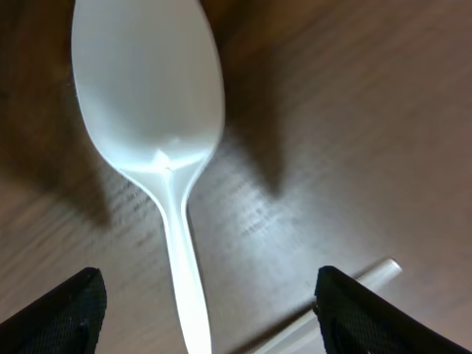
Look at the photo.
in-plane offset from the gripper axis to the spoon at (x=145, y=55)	14 millimetres to the left / 66 millimetres up
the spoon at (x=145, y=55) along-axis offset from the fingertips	7 millimetres
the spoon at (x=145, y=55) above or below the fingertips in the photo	above
